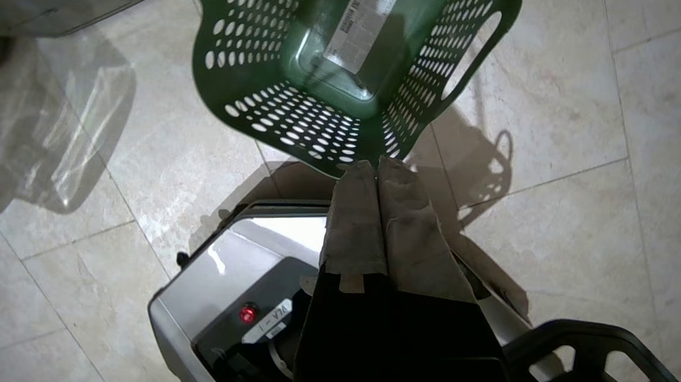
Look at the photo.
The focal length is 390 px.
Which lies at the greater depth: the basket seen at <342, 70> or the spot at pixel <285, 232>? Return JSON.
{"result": "basket seen at <342, 70>"}
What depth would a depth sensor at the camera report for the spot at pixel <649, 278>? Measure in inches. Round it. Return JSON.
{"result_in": 32}
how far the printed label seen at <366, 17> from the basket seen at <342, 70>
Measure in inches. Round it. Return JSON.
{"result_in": 4}
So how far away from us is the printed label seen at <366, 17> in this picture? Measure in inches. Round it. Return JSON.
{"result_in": 28}
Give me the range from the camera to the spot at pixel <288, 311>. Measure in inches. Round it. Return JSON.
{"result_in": 25}
